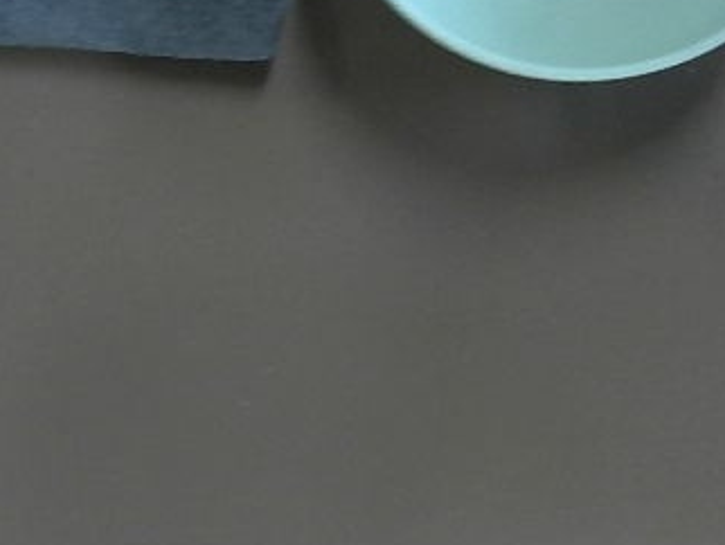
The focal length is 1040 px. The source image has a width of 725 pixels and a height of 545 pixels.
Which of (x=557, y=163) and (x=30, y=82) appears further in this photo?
(x=30, y=82)

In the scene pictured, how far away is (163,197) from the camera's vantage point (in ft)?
1.088

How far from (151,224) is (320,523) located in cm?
10.8

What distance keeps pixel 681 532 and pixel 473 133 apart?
0.441 feet

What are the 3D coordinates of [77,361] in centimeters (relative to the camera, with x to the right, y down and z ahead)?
(-9.1, 2.8, 33.5)

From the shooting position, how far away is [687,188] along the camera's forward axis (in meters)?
0.311

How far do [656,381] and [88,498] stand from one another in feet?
0.591

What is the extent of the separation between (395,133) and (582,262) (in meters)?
0.070

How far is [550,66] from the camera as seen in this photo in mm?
280

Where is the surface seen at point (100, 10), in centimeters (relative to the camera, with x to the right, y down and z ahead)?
(-8.5, -8.5, 33.4)

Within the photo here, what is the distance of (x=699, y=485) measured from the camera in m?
0.311

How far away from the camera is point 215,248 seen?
0.330 m

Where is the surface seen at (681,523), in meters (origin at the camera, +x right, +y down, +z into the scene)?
(0.095, 0.074, 0.312)

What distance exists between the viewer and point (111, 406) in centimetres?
33.4

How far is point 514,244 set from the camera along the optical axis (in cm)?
31.7

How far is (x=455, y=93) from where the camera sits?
32.0cm

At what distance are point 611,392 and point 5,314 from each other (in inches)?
7.59

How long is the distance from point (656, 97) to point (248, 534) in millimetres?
184

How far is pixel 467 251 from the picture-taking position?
0.319m

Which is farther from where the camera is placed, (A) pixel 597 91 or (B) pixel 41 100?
(B) pixel 41 100
